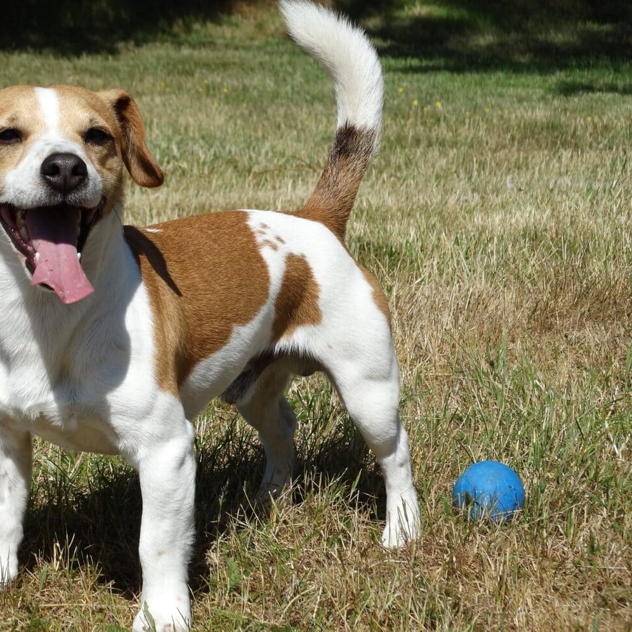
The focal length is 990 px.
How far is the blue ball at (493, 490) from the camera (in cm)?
319.5
